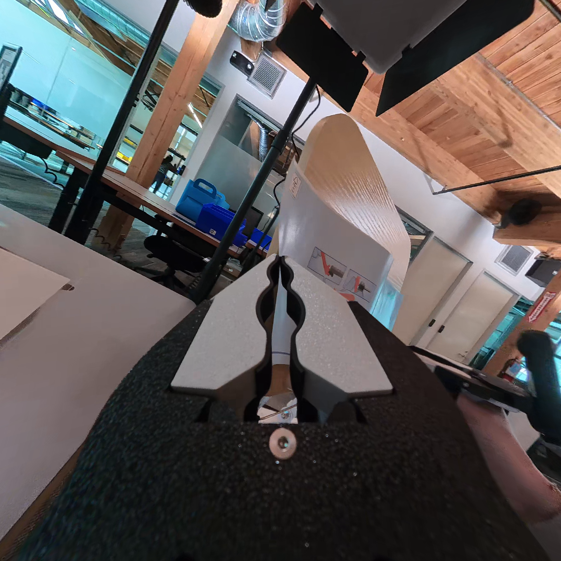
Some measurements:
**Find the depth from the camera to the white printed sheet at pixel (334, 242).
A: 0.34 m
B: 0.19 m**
B

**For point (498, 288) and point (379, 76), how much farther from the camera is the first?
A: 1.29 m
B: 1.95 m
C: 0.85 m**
A

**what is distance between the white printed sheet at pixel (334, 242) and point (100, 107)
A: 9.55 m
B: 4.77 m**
B

